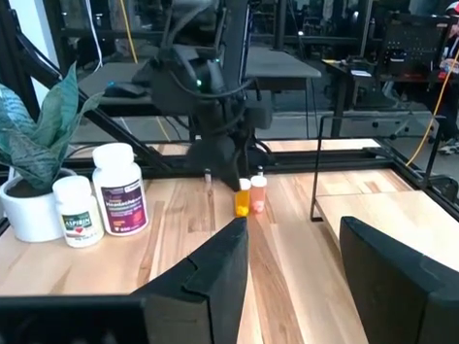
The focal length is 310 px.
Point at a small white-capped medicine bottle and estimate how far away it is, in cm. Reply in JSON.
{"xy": [117, 175], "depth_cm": 42.9}
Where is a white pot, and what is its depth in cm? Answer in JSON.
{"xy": [33, 215], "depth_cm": 43.7}
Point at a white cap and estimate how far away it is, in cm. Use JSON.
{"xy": [113, 154], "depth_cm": 42.8}
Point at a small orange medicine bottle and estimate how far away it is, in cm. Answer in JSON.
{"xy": [242, 195], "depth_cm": 52.2}
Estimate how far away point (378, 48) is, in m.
2.26
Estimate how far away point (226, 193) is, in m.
0.60
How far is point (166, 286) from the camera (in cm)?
6.1
